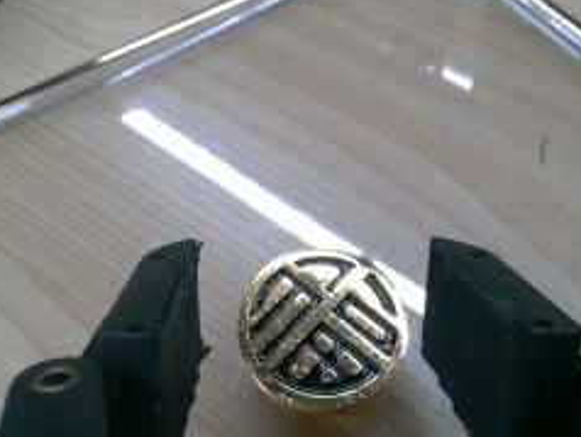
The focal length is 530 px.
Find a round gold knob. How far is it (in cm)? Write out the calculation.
Position in the image: (323, 325)
Endpoints: (240, 332), (406, 332)
Size in the image = 406 - 240 = 166 px
Actual size ≈ 2.9 cm
Distance = focal length * actual size / size in the image = 530 * 2.9 / 166 = 9.3 cm
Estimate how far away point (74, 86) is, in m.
0.182
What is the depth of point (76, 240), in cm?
15.1
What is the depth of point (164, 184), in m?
0.158
